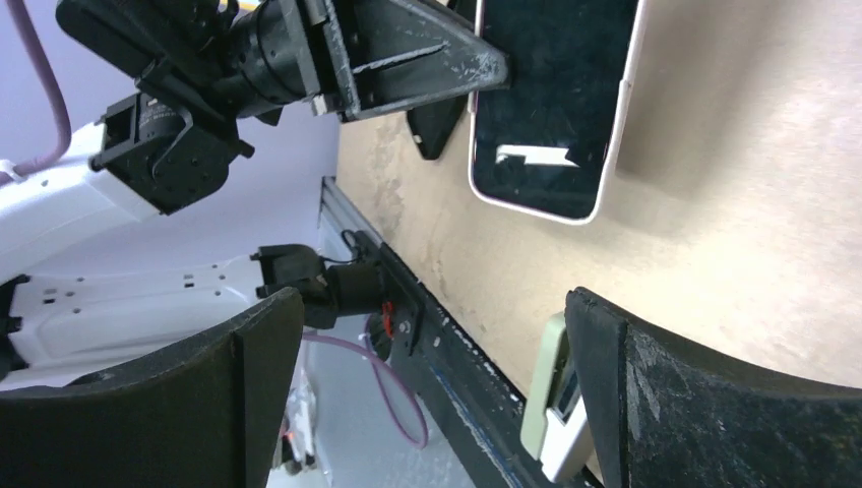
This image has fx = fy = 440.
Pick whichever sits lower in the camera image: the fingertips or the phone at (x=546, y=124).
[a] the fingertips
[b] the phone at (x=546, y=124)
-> a
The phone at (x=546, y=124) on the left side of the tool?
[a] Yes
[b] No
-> b
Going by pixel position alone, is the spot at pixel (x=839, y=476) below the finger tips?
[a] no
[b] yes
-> b
